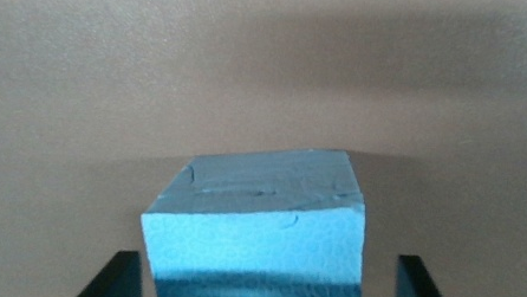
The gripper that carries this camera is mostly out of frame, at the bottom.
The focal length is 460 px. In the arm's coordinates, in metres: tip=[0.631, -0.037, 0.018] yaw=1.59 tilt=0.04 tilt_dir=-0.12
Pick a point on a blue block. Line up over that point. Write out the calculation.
Blue block: pixel (257, 277)
Spot straight below the gripper: (269, 283)
Gap right in the image ≈ 0.000 m
Gap up in the image ≈ 0.026 m
Image right, in the arm's axes = (cos(yaw), sin(yaw)) = (cos(1.59), sin(1.59)) = (-0.019, 1.000)
Image up, in the arm's axes = (-sin(yaw), cos(yaw)) = (-1.000, -0.019)
Move = gap right × image right + gap up × image up = 0.000 × (-0.019, 1.000) + 0.026 × (-1.000, -0.019) = (-0.026, 0.000) m
Target = tip + move = (0.631, -0.037) + (-0.026, 0.000) = (0.605, -0.037) m
Length of the move = √((-0.026)² + 0.000²) = 0.026 m
Already lined up (within 0.02 m)? 0.026 ≥ 0.02, so no
